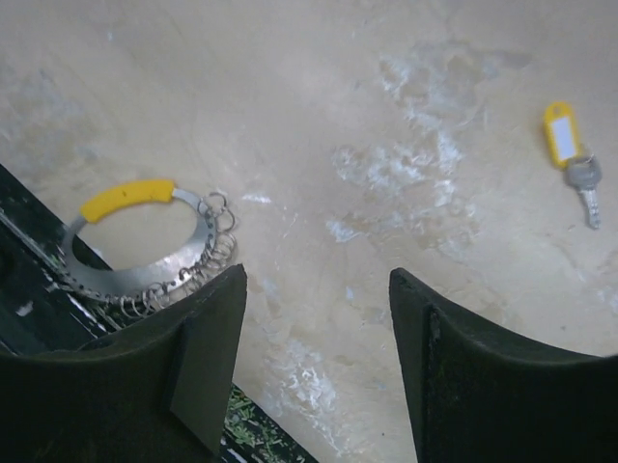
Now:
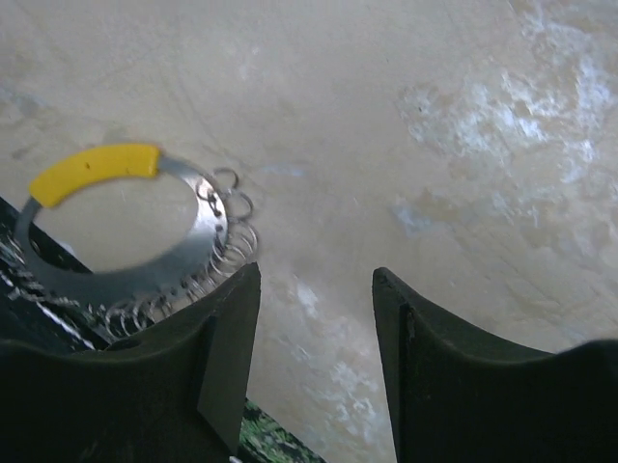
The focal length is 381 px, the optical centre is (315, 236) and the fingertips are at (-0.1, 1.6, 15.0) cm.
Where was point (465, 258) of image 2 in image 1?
[378, 256]
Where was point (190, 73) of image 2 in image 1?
[200, 137]
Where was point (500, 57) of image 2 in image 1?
[391, 131]
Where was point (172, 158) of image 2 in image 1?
[183, 189]
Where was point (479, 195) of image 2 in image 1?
[384, 214]
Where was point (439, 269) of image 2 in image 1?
[361, 265]
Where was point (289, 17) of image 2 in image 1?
[263, 107]
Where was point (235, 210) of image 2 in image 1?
[222, 224]
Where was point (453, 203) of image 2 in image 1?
[367, 219]
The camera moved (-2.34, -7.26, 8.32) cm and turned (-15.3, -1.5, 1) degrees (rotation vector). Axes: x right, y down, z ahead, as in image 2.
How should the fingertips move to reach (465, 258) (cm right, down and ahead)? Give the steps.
Match in image 1: (378, 256)
Lens distortion: small
With the camera's turn undone = (378, 256) rotated by (15.3, 1.5, -1) degrees = (389, 152)
Disparity in y = 152 - 258 = -106 px
Pixels from centre = 152 - 236 = -84 px
Depth = (focal length · move down - pixels from centre · move ahead) / disparity = (381 · (-7.26) - (-84) · 8.32) / (-106) = (-2766.06 - (-698.88)) / (-106) = -2067.18 / (-106) = 19.5 cm
Right of the camera = (x - centre x) · depth / focal length = (465 - 315) · 19.5 / 381 = 7.7 cm
Down from the camera = (y - centre y) · depth / focal length = (258 - 236) · 19.5 / 381 = 1.1 cm
From the fingertips = (right, down, depth) - fingertips = (7.7, 1.1, 19.5) - (-0.1, 1.6, 15.0) = (7.8, -0.5, 4.5) cm
Between the fingers? no
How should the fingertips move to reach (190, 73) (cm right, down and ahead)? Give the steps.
Match in image 1: (200, 137)
Lens distortion: small
With the camera's turn undone = (200, 137) rotated by (15.3, 1.5, -1) degrees = (196, 21)
Disparity in y = 21 - 73 = -52 px
Pixels from centre = 21 - 236 = -215 px
Depth = (focal length · move down - pixels from centre · move ahead) / disparity = (381 · (-7.26) - (-215) · 8.32) / (-52) = (-2766.06 - (-1788.8)) / (-52) = -977.26 / (-52) = 18.8 cm
Right of the camera = (x - centre x) · depth / focal length = (190 - 315) · 18.8 / 381 = -6.2 cm
Down from the camera = (y - centre y) · depth / focal length = (73 - 236) · 18.8 / 381 = -8.0 cm
From the fingertips = (right, down, depth) - fingertips = (-6.2, -8.0, 18.8) - (-0.1, 1.6, 15.0) = (-6.1, -9.6, 3.8) cm
Between the fingers? no
